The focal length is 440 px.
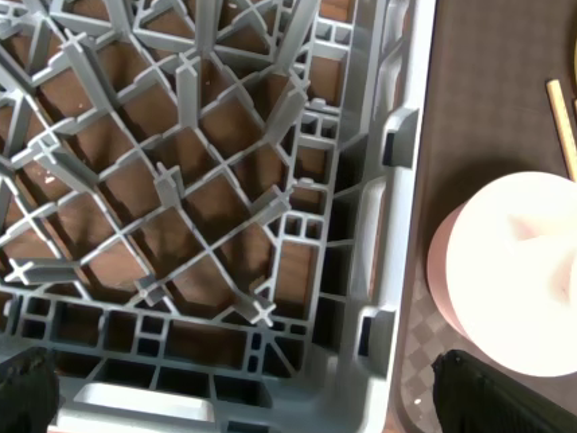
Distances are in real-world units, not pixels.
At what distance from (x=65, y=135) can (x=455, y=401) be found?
0.260 metres

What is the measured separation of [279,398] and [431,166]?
0.189 metres

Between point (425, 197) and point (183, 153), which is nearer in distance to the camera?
point (183, 153)

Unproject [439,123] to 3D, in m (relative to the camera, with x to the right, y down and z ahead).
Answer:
(0.106, -0.067, 0.324)

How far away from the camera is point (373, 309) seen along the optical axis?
212 millimetres

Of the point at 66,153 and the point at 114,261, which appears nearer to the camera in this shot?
the point at 66,153

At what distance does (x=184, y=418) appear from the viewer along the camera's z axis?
0.183 m

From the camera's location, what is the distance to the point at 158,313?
25.7cm

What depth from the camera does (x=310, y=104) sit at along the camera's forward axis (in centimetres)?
29.0

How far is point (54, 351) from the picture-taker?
23.7cm

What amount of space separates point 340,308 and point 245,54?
0.172 metres

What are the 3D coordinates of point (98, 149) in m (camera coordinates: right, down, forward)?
(-0.124, -0.043, 0.273)

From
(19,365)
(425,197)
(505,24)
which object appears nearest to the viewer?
(19,365)

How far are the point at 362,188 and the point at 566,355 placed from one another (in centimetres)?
14.5

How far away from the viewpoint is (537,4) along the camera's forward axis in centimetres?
35.3

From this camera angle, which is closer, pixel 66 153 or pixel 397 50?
pixel 66 153

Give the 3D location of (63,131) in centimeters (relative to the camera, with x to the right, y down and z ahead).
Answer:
(-14.0, -5.3, 25.8)

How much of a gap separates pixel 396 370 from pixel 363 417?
0.112 metres

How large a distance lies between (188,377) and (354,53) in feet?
0.757

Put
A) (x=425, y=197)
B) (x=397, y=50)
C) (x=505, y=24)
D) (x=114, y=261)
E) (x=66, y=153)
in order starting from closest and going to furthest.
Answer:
(x=66, y=153), (x=397, y=50), (x=114, y=261), (x=425, y=197), (x=505, y=24)

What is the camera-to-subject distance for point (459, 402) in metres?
0.090

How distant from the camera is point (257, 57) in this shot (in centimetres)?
28.8

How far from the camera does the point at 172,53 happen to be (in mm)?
286
